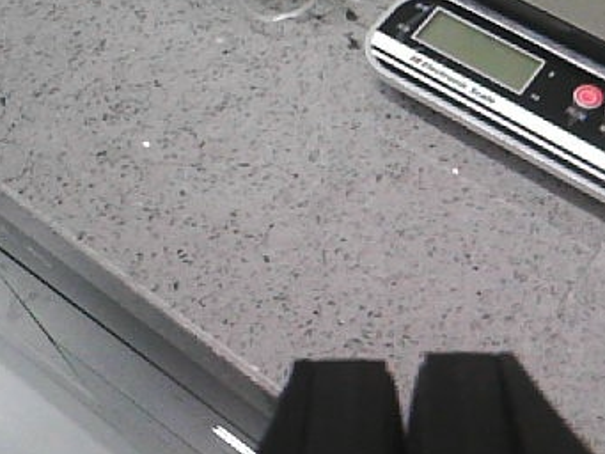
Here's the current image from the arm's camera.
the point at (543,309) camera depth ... 32.5 cm
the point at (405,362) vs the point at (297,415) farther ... The point at (405,362)
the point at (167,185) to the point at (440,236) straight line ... 11.3 cm
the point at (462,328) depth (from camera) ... 32.3 cm
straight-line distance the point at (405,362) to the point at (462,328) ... 2.5 cm
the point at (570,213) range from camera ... 34.5 cm
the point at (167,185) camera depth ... 36.1 cm
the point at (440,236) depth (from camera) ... 34.3 cm
